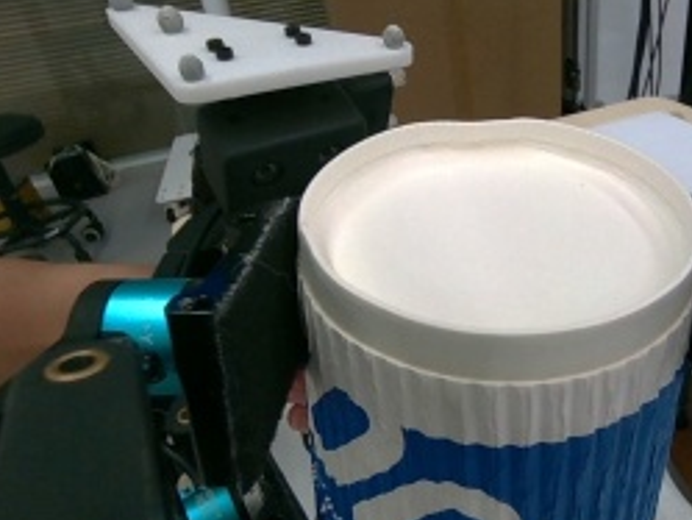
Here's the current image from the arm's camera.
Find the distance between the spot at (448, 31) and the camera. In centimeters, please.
About 189.3 centimeters.
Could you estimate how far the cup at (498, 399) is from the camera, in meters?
About 0.072 meters.
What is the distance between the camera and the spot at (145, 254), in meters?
About 1.974 meters.
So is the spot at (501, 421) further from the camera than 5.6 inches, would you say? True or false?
False.
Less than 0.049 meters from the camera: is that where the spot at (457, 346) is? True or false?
False.
